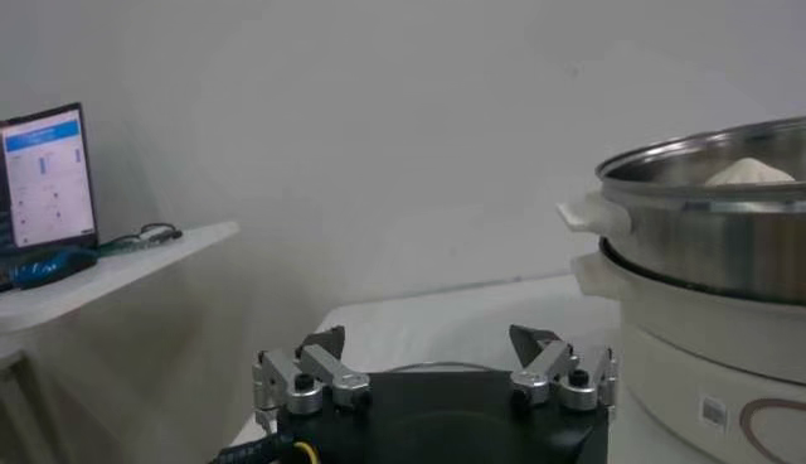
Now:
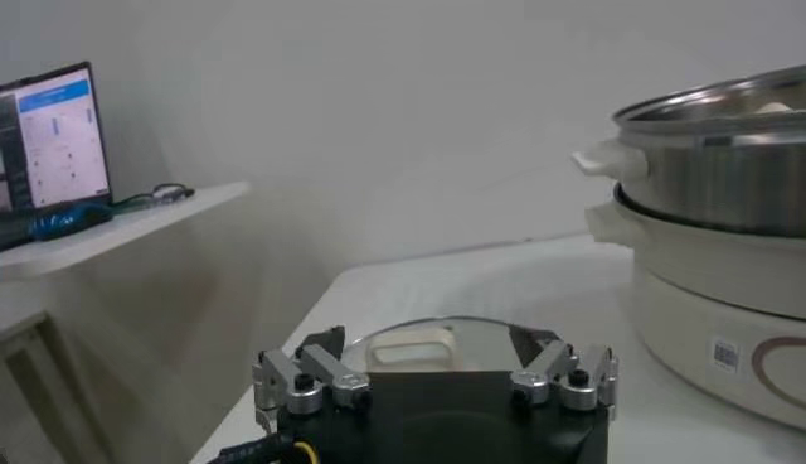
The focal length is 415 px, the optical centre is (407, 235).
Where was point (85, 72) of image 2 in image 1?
[75, 113]
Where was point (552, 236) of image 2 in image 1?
[540, 274]
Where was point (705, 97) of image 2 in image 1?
[683, 148]
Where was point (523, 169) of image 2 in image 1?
[511, 209]
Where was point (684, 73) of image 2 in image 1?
[663, 118]
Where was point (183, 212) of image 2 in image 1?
[170, 256]
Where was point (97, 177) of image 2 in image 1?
[83, 216]
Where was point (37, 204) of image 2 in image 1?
[19, 244]
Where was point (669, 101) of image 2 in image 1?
[649, 152]
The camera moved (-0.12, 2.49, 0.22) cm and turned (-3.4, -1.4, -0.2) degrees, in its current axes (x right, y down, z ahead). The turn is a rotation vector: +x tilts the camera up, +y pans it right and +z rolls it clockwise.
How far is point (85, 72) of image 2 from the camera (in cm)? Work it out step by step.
Match in image 1: (75, 113)
Lens distortion: small
Without the rotation = (75, 113) rotated by (3.4, 1.4, 0.2) degrees = (86, 87)
Shift in y = 87 - 72 = 15 px
Pixels from centre = 87 - 235 = -148 px
Depth = (focal length * move down - pixels from centre * move ahead) / shift = (415 * 2.49 - (-148) * 0.22) / 15 = (1033.35 - (-32.56)) / 15 = 1065.91 / 15 = 71.1 cm
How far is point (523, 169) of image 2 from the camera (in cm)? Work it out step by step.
Match in image 1: (511, 209)
Lens distortion: small
Without the rotation = (511, 209) rotated by (3.4, 1.4, 0.2) degrees = (523, 184)
Shift in y = 184 - 169 = 15 px
Pixels from centre = 184 - 235 = -51 px
Depth = (focal length * move down - pixels from centre * move ahead) / shift = (415 * 2.49 - (-51) * 0.22) / 15 = (1033.35 - (-11.22)) / 15 = 1044.57 / 15 = 69.6 cm
